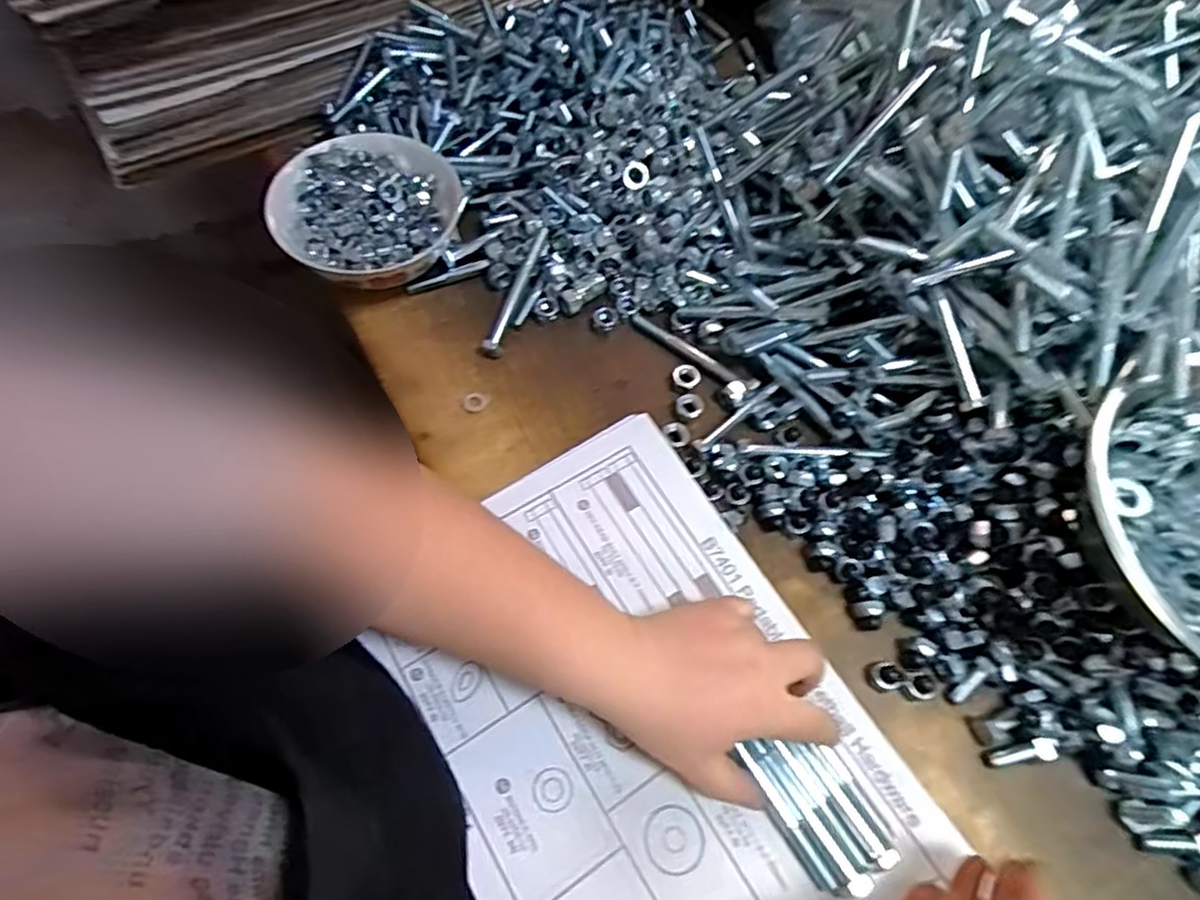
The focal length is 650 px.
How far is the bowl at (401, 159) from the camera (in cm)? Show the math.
Opposite edges: (263, 208), (462, 208)
Physical size ≈ 14.5 cm
Apparent size = 462 - 263 = 199 px
Depth = focal length * physical size / apparent size = 650 * 14.5 / 199 = 47.4 cm
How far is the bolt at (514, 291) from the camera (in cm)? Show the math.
Opposite edges: (548, 229), (487, 357)
Physical size ≈ 10.5 cm
Apparent size = sqrt((548 - 487)^2 + (357 - 229)^2) = 142 px
Depth = focal length * physical size / apparent size = 650 * 10.5 / 142 = 48.1 cm
